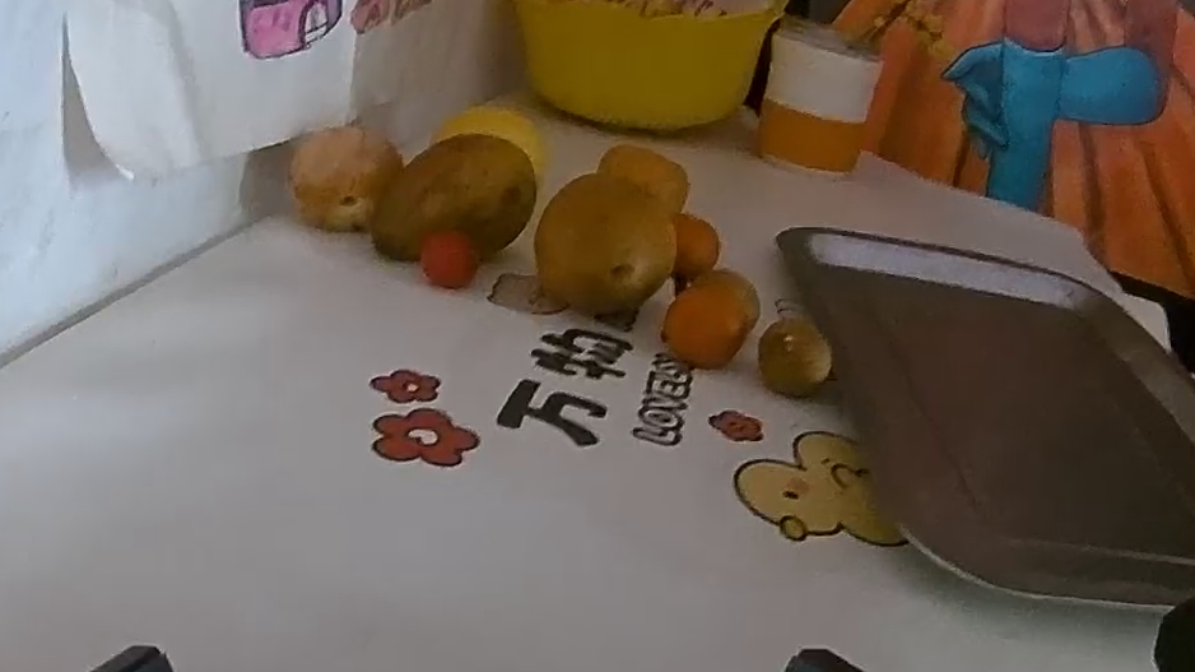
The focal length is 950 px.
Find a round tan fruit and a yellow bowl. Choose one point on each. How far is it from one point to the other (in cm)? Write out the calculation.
Round tan fruit: pixel (339, 172), depth: about 38.8 cm
Yellow bowl: pixel (600, 63), depth: about 60.3 cm
Offset across the image: about 19.8 cm
Depth offset = 60.3 - 38.8 = 21.5 cm
Total distance = sqrt(offset across the image^2 + depth offset^2) = sqrt(19.8^2 + 21.5^2) = 29.2 cm
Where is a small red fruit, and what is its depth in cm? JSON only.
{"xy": [452, 258], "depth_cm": 36.6}
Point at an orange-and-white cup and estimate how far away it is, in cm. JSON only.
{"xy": [821, 80], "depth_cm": 59.5}
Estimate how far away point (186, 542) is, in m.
0.220
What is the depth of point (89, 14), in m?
0.270
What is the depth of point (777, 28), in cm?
61.5
